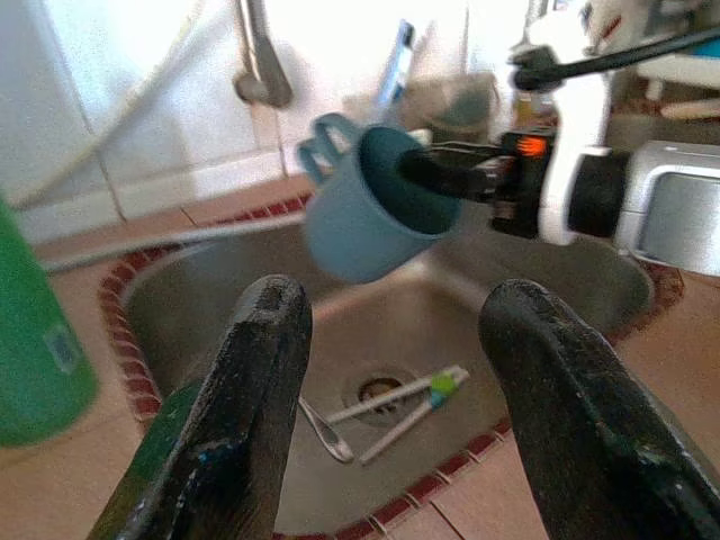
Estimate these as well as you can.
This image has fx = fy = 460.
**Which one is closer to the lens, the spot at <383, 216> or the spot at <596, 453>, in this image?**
the spot at <596, 453>

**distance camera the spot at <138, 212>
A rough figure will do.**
477 millimetres

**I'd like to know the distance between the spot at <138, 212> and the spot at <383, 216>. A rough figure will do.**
322 millimetres

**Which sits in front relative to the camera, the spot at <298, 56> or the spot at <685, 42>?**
the spot at <685, 42>

